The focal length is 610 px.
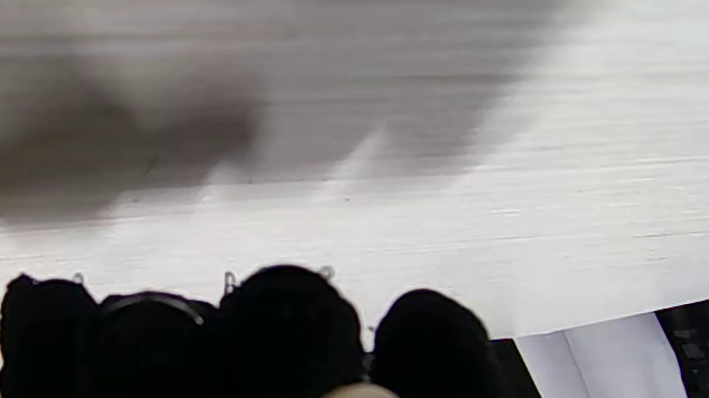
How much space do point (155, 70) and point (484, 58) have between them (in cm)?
4.4

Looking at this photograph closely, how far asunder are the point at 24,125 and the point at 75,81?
0.01 m

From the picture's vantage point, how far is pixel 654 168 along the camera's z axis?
0.15m

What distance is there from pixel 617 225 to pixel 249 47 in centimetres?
15.1

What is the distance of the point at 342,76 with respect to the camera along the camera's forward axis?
3.38 inches

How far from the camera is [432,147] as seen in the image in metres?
0.12

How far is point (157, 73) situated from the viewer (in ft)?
0.25

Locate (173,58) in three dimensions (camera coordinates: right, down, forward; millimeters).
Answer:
(-22, -17, 73)

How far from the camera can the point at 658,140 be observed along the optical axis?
0.13 m

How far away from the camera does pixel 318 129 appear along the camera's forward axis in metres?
0.10

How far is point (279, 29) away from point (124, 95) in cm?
2.3

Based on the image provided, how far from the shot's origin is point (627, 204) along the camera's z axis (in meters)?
0.17

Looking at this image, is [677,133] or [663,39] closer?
[663,39]

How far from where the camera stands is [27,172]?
3.69 inches

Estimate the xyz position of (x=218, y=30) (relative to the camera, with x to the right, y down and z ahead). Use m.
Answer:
(-0.016, -0.019, 0.070)

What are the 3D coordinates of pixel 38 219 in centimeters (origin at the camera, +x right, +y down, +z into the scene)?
(-6.3, 0.4, 11.4)

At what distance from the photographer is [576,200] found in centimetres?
16.4

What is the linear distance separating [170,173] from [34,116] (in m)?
0.03

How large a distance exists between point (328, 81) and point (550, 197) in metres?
0.09
